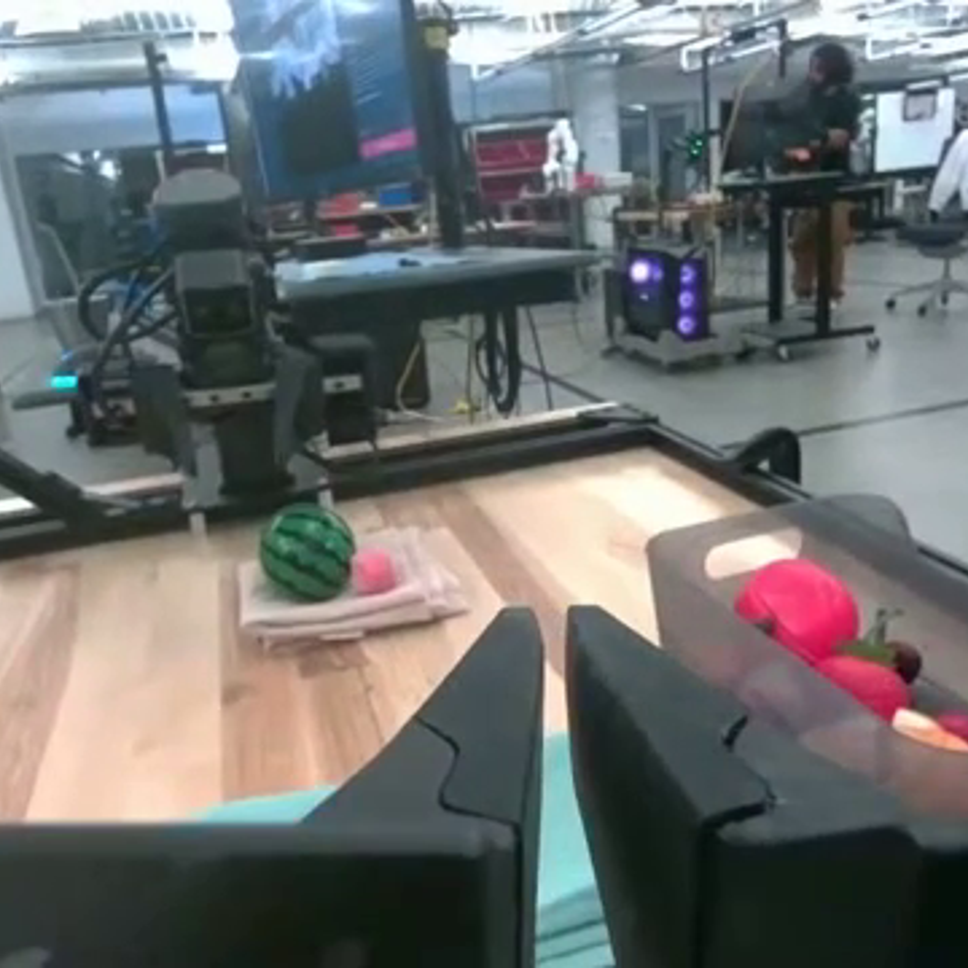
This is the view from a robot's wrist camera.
Can you tell whether the green striped toy watermelon is broader than 2.6 centimetres? Write 1 for yes and 0 for no.

1

